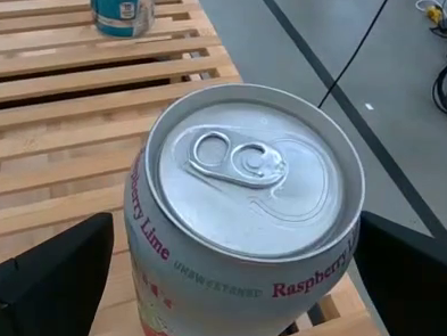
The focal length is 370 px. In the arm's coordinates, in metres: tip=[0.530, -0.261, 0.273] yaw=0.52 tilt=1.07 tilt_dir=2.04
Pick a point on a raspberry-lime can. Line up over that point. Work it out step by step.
Raspberry-lime can: at (245, 222)
Going straight down, the gripper lands at: (236, 223)
Gap right in the image ≈ -0.004 m
Gap up in the image ≈ -0.017 m
Image right, in the arm's axes = (cos(yaw), sin(yaw)) = (cos(0.52), sin(0.52)) = (0.868, 0.497)
Image up, in the arm's axes = (-sin(yaw), cos(yaw)) = (-0.497, 0.868)
Move = gap right × image right + gap up × image up = -0.004 × (0.868, 0.497) + (-0.017) × (-0.497, 0.868) = (0.005, -0.017) m
Target = tip + move = (0.530, -0.261) + (0.005, -0.017) = (0.535, -0.278) m
Distance to move = √(0.005² + (-0.017)²) = 0.018 m
Already lined up (within 0.02 m)? 0.018 < 0.02, so yes
